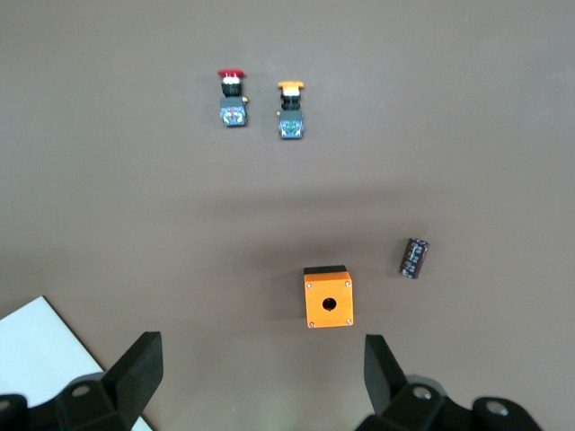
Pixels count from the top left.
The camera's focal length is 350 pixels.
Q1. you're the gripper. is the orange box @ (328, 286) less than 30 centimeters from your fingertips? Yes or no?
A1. No

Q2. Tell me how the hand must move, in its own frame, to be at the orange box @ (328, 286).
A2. 7.3 centimeters right, 8.9 centimeters down, 35.9 centimeters forward

